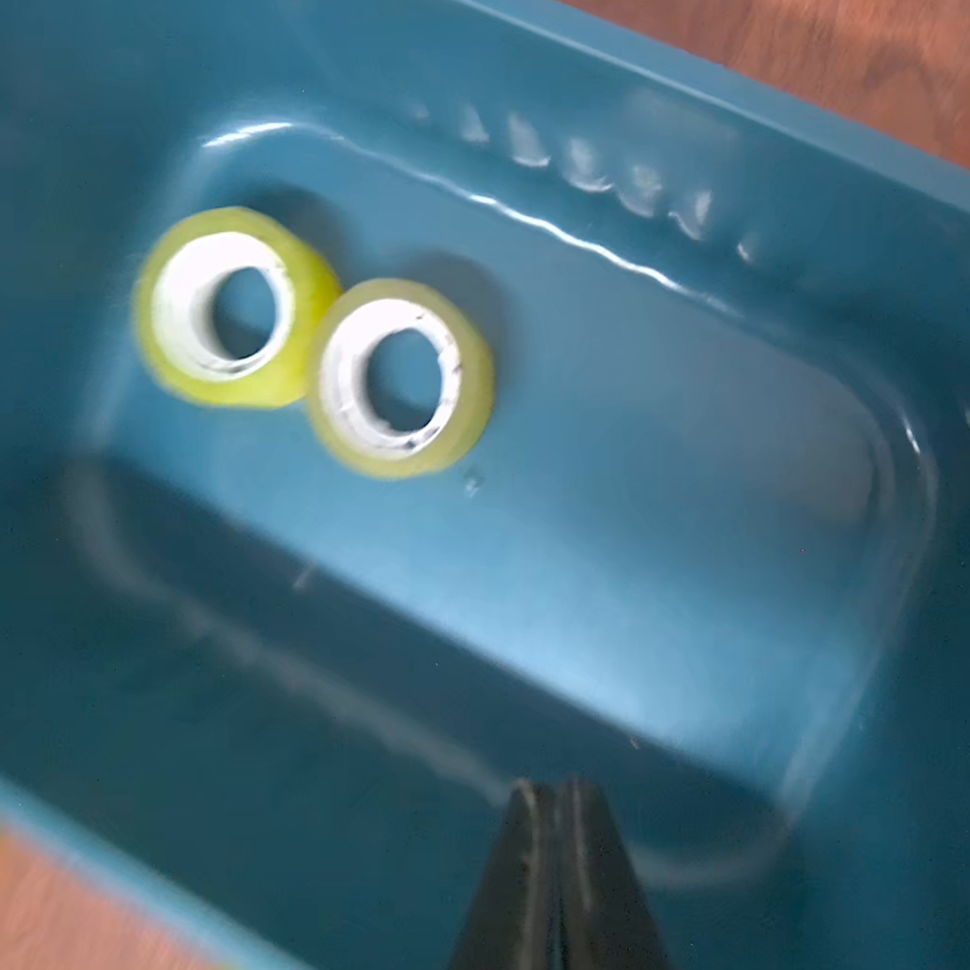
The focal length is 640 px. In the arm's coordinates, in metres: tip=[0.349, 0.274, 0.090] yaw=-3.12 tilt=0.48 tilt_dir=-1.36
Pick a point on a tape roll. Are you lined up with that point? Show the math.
Tape roll: pixel (221, 243)
Where the gripper would land: (602, 672)
Error right in the image: about -0.098 m
Error up in the image: about 0.103 m
Image right, in the arm's axes = (cos(yaw), sin(yaw)) = (cos(-3.12), sin(-3.12)) = (-1.000, -0.022)
Image up, in the arm's axes = (-sin(yaw), cos(yaw)) = (0.022, -1.000)
Move = error right * image right + error up * image up = -0.098 * (-1.000, -0.022) + 0.103 * (0.022, -1.000) = (0.100, -0.101) m
Target = tip + move = (0.349, 0.274) + (0.100, -0.101) = (0.449, 0.173) m
Distance to move = sqrt(0.100^2 + (-0.101)^2) = 0.142 m
Lined up (within 0.02 m)? 0.142 >= 0.02, so no
